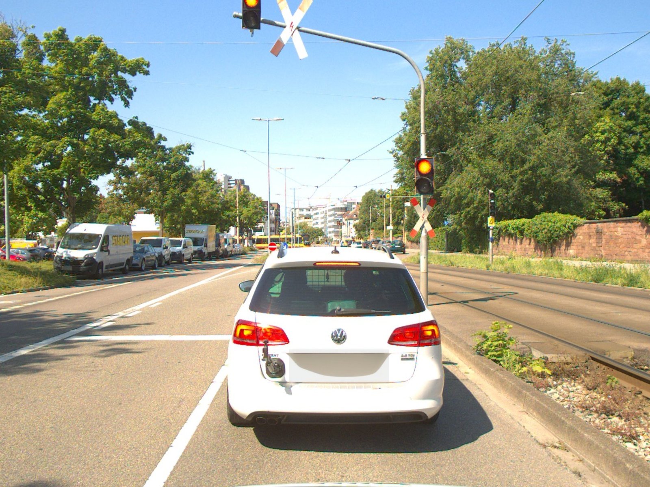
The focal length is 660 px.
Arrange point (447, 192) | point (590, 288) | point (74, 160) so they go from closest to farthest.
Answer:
1. point (590, 288)
2. point (74, 160)
3. point (447, 192)

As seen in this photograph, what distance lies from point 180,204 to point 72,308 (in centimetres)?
4085

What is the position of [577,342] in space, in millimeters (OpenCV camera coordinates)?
(3381, 1264, 8772)

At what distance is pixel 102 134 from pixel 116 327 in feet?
73.8

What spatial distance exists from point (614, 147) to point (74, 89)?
61.7 meters

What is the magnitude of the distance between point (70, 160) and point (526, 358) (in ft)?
96.4

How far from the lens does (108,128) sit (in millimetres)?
34678

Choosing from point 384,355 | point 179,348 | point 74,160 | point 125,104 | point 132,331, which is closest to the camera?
point 384,355

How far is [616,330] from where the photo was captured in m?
9.67

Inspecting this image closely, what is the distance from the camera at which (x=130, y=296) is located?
60.8ft

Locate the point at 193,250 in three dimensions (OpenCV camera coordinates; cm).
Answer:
(-1081, 56, 5389)

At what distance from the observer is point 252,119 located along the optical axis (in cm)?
4890

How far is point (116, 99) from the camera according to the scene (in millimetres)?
35472

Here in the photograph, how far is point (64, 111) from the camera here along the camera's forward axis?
3163 centimetres

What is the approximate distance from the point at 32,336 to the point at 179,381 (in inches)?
191

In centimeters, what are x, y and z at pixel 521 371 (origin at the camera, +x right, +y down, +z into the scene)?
(214, 133, 715)

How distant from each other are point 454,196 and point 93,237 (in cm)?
3057

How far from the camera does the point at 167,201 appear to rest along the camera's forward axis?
53.5 meters

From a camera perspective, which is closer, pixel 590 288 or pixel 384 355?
pixel 384 355

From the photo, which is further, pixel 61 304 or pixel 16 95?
pixel 16 95

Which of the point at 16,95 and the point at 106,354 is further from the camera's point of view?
the point at 16,95

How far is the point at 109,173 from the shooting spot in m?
40.7

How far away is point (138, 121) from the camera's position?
35962 mm
